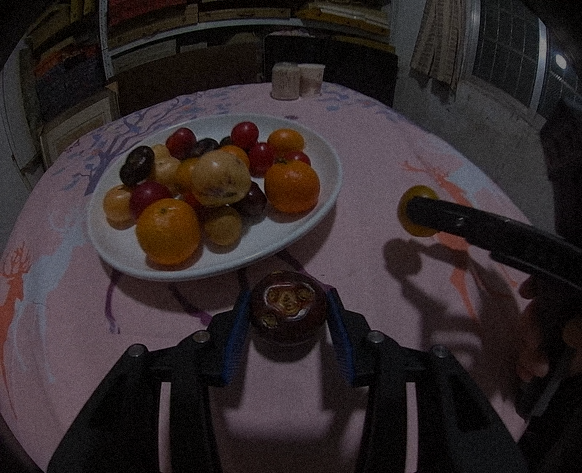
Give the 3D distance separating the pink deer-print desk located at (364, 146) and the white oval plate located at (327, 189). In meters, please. 0.174
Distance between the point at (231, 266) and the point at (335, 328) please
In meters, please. 0.064
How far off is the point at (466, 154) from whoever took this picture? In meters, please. 1.030
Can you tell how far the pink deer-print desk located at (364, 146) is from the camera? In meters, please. 0.297
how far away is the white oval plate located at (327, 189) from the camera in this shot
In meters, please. 0.178
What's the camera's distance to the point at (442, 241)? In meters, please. 0.176
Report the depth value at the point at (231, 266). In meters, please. 0.120
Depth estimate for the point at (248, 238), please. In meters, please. 0.169
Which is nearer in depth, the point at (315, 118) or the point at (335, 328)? point at (335, 328)
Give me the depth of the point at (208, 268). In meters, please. 0.117
